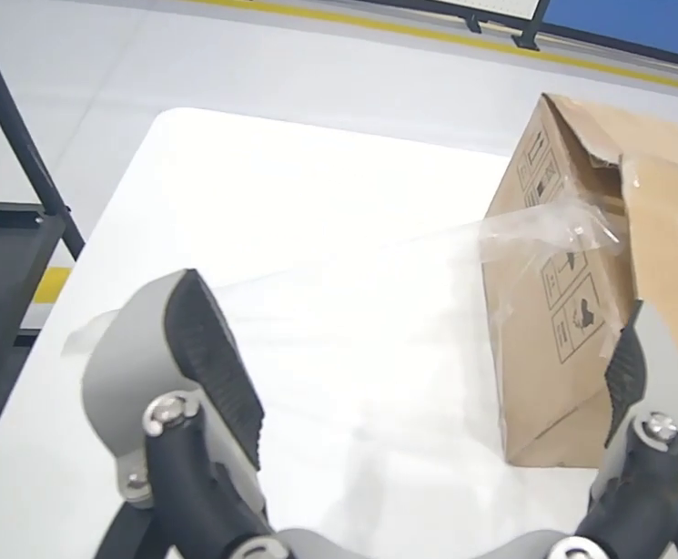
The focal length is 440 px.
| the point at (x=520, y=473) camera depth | 12 inches |
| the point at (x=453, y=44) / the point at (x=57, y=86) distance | 66 inches |
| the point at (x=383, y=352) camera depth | 14 inches |
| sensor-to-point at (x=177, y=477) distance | 3 inches |
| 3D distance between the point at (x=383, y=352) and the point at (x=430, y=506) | 5 inches |
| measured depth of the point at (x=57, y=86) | 58 inches |
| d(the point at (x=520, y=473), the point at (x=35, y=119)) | 62 inches |
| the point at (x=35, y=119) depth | 54 inches |
